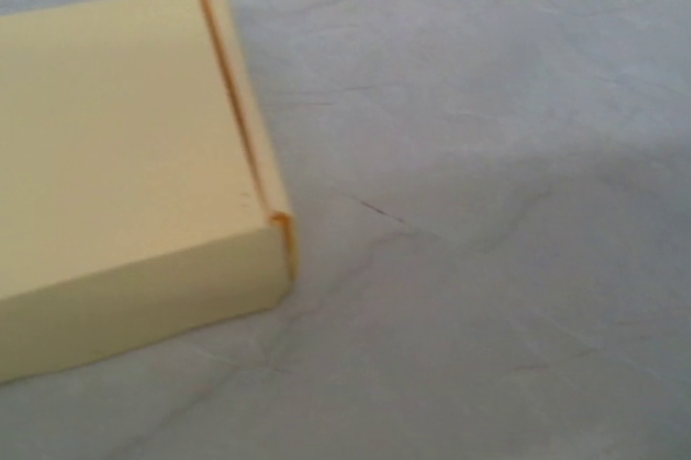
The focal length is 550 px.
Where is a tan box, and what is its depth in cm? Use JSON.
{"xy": [76, 186], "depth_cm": 15.1}
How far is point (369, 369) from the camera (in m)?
0.177
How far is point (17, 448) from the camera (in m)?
0.161
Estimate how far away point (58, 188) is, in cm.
15.0
